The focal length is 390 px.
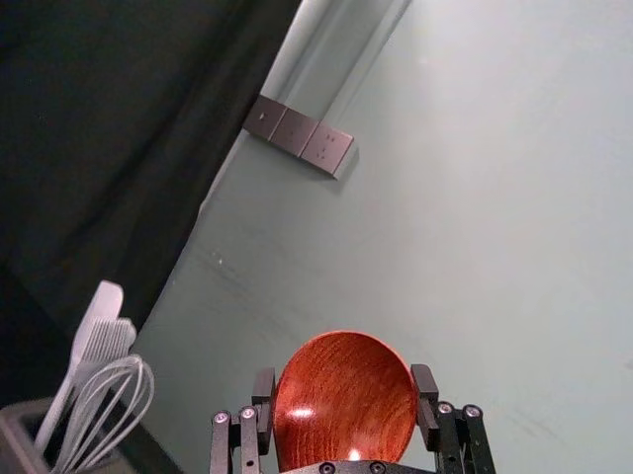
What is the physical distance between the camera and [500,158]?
70.9 cm

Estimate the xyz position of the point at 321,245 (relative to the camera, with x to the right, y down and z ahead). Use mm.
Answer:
(13, 16, 817)

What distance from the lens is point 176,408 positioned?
35.17 inches

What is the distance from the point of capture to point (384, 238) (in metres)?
0.770

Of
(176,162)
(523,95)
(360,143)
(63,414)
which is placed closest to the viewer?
(63,414)

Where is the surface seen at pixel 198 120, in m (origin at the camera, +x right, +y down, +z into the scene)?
(-0.264, -0.264, 0.874)

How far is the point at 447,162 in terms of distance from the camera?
0.744m

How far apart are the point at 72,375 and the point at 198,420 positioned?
0.683 metres

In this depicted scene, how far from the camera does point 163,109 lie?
0.824m

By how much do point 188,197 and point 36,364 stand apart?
46.1 centimetres

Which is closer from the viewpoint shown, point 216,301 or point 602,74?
point 602,74

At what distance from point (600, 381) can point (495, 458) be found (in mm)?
209

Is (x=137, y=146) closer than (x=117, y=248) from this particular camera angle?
Yes

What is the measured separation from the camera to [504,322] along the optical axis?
66.9cm

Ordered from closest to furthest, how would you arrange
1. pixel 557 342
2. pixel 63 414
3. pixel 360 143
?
pixel 63 414 < pixel 557 342 < pixel 360 143

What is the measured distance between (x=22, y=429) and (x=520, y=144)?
2.553 feet

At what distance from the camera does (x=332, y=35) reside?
0.883 metres

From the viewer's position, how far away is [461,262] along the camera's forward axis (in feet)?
2.327

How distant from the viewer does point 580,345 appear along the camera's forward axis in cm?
62.3

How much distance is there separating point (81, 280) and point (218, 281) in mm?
307

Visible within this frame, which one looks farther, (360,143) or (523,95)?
(360,143)

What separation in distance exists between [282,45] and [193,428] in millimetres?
894

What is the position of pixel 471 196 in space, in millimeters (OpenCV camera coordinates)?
(288, -77, 720)
